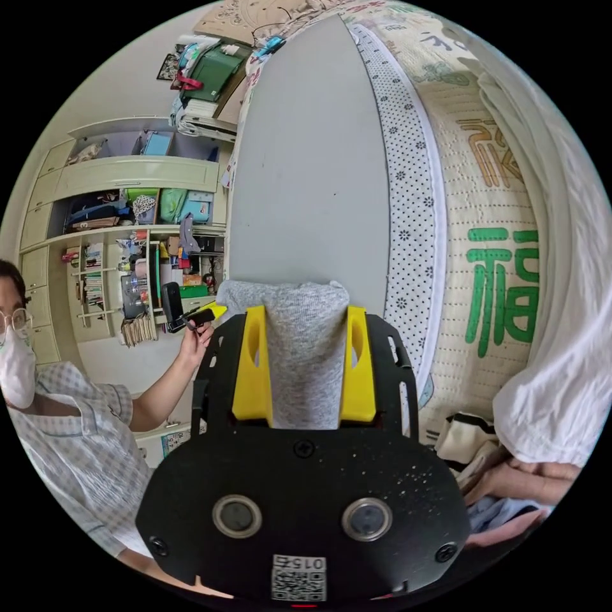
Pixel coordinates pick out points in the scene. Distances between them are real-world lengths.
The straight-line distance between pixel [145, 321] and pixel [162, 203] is 1262 mm.
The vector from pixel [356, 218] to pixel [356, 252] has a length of 37 mm.
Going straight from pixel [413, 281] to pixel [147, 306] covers 2297 mm.
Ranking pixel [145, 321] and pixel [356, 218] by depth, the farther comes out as pixel [145, 321].
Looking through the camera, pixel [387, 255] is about 157 mm away.
